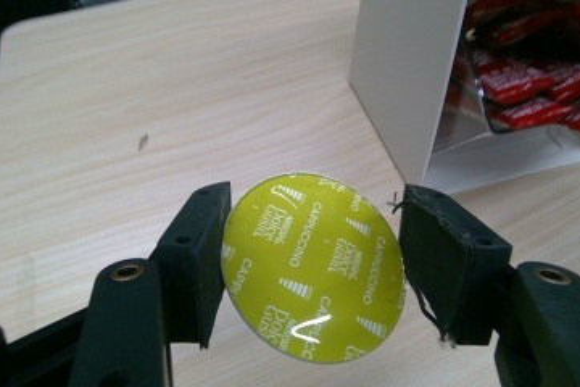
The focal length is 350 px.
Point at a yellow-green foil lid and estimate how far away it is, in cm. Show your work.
Position in the image: (313, 271)
Edge pixels: (313, 174), (313, 360)
Size in the image = 360 - 174 = 186 px
Physical size ≈ 4.9 cm
Distance = focal length · physical size / size in the image = 350 · 4.9 / 186 = 9.2 cm
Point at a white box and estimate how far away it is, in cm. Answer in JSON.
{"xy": [408, 29], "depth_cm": 19.0}
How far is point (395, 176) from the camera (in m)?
0.24
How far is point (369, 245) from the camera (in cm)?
9.6
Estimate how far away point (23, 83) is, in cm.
30.4
